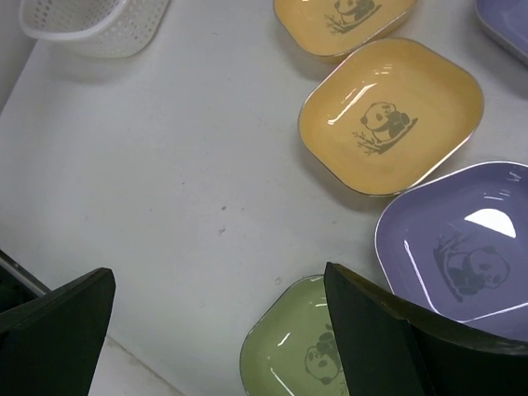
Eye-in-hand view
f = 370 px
Panning which way, right or left, would bring the lavender plate at column 452, row 237 through the centre of the view before it exits?
Answer: right
Which way should the lavender plate at column 452, row 237 slide to get farther from the centre of the photo, right or left?
Answer: right
